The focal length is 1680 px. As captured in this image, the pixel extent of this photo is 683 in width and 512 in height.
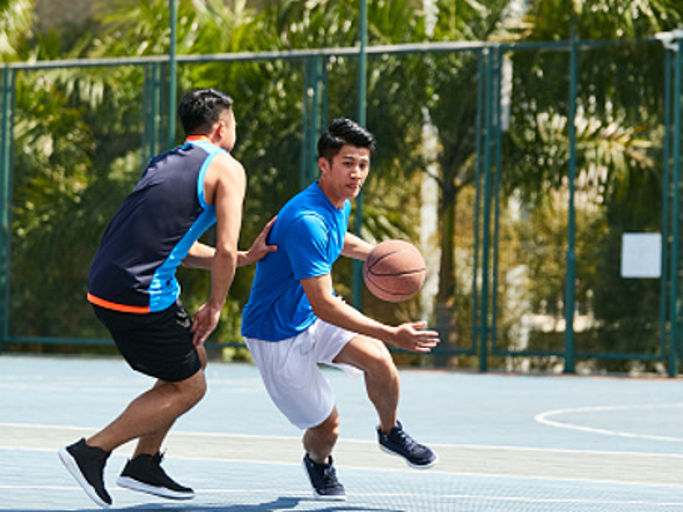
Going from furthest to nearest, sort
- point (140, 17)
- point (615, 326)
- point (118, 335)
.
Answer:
point (140, 17)
point (615, 326)
point (118, 335)

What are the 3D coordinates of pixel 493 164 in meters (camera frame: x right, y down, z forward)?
(1.80, -1.08, 19.83)

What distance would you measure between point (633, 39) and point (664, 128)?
1.10 metres

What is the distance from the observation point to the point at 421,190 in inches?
793

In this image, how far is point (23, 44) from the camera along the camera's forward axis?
79.3 ft

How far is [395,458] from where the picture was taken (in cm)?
940

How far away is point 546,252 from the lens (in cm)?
1957

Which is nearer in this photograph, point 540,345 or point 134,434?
point 134,434

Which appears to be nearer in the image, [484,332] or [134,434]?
[134,434]

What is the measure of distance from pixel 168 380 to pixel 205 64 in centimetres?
1537

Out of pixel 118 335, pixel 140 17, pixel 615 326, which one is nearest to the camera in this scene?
pixel 118 335

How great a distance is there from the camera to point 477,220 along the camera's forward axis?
1977 cm

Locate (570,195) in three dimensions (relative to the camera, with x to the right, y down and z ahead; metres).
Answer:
(2.66, -0.71, 19.50)

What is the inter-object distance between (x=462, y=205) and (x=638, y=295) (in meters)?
2.35

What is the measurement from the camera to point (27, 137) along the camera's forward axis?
21910mm

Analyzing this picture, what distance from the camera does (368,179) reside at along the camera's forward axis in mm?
20279

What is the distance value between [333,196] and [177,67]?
14.9 meters

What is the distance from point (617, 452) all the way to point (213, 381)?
787cm

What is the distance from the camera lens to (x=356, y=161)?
6.80 m

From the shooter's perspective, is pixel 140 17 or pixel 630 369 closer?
pixel 630 369

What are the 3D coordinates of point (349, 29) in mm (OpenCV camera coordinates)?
(98, -2944, 21836)

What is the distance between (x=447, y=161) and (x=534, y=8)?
7.45ft

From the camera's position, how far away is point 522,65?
782 inches
